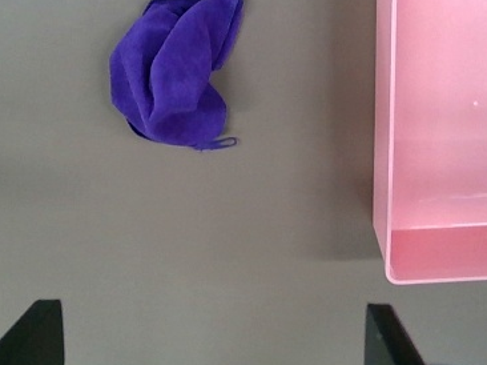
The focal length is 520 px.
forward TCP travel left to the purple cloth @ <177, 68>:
34.3 cm
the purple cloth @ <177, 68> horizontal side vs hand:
left
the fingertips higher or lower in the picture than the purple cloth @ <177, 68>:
lower
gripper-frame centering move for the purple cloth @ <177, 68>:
5.9 cm to the left, 7.6 cm up
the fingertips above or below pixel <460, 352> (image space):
above
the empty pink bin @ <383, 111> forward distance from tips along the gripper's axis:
35.4 cm
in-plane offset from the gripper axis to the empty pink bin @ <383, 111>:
14.4 cm to the right, 3.4 cm up
